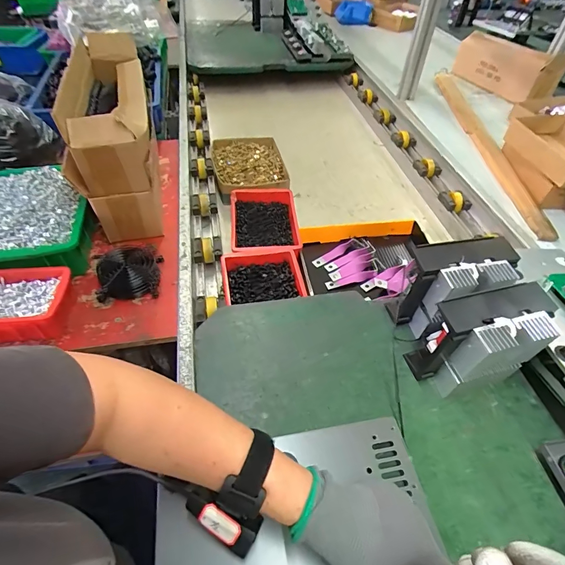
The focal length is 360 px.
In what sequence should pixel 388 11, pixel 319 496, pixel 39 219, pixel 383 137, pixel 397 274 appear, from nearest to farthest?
pixel 319 496 < pixel 39 219 < pixel 397 274 < pixel 383 137 < pixel 388 11

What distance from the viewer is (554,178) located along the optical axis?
68.3 cm

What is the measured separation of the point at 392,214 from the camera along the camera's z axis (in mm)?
825

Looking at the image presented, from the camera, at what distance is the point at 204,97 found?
1101 millimetres

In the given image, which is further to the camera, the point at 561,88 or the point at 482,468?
the point at 561,88

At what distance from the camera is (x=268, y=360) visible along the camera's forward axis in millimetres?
483

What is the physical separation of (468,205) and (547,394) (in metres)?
0.47

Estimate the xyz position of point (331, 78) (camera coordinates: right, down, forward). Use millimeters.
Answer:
(175, -723, 1273)

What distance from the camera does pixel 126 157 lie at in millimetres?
551

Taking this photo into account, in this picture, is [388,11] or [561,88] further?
[388,11]

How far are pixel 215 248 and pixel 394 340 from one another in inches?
14.10

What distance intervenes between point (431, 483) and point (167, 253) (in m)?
0.52

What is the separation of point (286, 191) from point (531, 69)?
32.79 inches

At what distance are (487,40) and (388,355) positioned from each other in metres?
1.19

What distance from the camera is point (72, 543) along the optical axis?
9.31 inches

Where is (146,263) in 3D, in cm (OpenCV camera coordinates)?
(-22.0, -3.0, 58.1)

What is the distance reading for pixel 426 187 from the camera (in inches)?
34.27

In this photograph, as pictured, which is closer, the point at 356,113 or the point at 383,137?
the point at 383,137

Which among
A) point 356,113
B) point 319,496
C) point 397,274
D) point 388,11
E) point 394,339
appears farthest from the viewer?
point 388,11

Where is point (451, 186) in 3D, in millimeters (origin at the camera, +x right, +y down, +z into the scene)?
(412, -233, 874)

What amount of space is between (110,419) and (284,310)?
292 millimetres

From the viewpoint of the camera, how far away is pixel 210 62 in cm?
126.2

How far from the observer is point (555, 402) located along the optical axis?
0.43 metres
